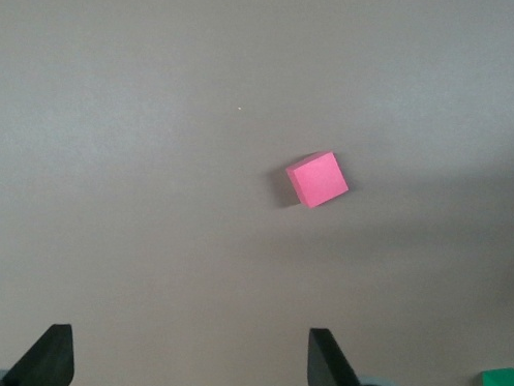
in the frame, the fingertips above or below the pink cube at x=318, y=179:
below
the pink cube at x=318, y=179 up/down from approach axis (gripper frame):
up by 55mm
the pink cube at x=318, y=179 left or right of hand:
right
